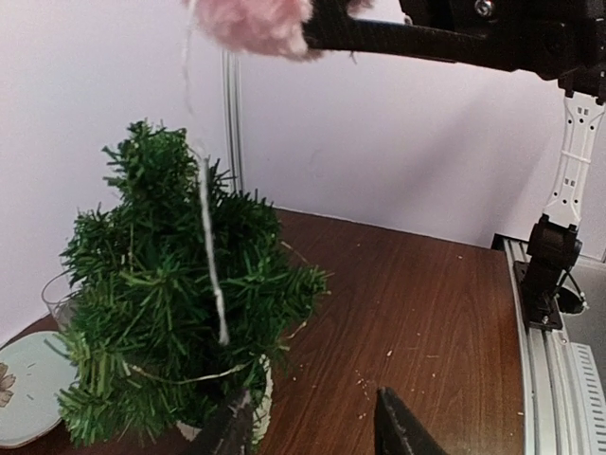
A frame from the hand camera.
Input: From the camera's point of view, is pixel (333,36) or pixel (559,327) farther away?
Output: Pixel (559,327).
Input: If I'm looking through this camera, how far away is pixel (62,67) in cm?
Output: Approximately 38.2 cm.
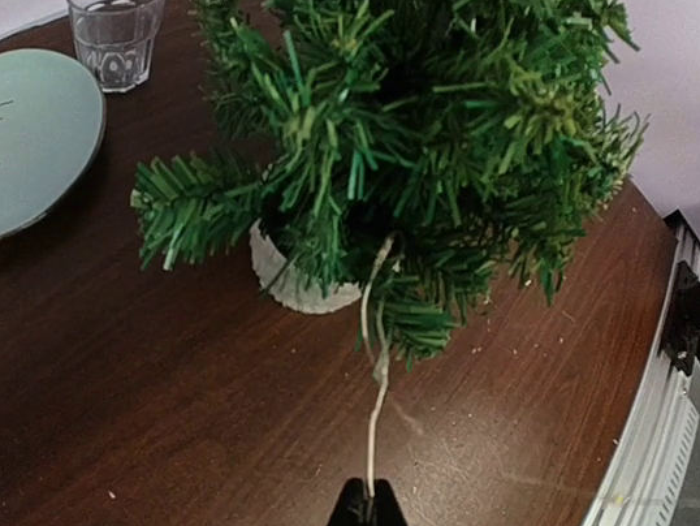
Input: From the camera's point of view, is pixel (173,514) or pixel (16,150) farther away?
Output: Pixel (16,150).
Input: If I'm looking through this camera, how far away is pixel (685,285) in cm?
Output: Approximately 50.2 cm.
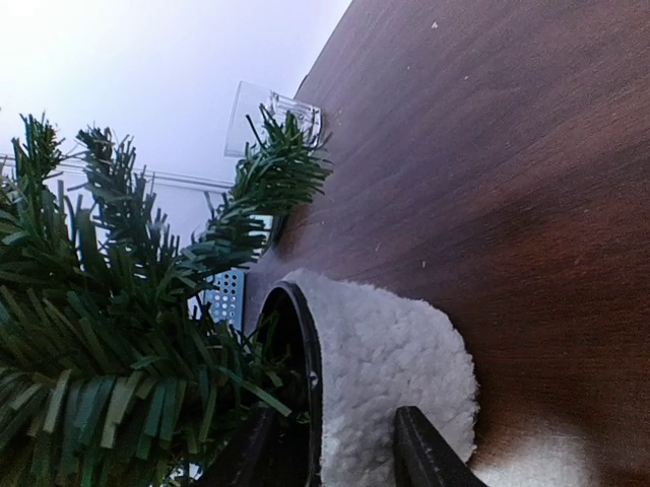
Input: From the camera's point of view, is pixel (371,177) or pixel (590,201) farther away?
Output: Pixel (371,177).
Input: If I'm looking through this camera, how far away is pixel (383,151) in cm?
Output: Approximately 21.1 cm.
